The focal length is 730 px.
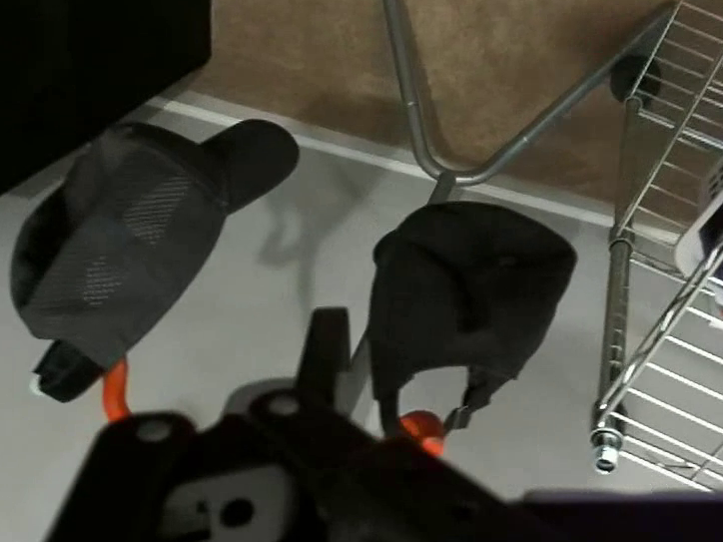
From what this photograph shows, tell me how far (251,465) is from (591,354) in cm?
111.8

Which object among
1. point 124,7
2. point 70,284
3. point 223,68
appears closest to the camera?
point 70,284

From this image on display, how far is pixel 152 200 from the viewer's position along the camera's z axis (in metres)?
0.524

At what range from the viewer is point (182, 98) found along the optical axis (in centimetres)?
173.8

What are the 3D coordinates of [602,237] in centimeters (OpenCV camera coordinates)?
(48.8, -6.9, 144.8)

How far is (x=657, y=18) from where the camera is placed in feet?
4.220

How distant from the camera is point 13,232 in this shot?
1.257m

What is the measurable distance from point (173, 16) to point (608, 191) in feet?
3.105

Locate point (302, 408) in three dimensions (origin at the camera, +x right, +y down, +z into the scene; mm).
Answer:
(-9, 22, 116)

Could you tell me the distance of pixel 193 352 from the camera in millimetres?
1075

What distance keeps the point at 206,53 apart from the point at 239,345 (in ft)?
2.659

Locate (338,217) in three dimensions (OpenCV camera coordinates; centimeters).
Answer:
(-4.3, -10.3, 140.6)

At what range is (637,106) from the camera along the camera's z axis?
1.160 meters

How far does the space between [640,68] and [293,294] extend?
0.708m

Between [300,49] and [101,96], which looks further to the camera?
[300,49]

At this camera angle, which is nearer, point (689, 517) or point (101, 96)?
point (689, 517)

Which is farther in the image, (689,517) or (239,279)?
(239,279)

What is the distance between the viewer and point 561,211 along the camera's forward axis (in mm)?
1511

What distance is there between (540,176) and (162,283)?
45.77 inches

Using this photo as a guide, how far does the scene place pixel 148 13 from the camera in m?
1.379

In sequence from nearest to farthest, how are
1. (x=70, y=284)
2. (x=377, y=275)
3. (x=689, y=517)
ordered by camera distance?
(x=689, y=517) → (x=70, y=284) → (x=377, y=275)

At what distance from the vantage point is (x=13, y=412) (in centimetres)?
96.1

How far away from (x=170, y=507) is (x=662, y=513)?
6.4cm
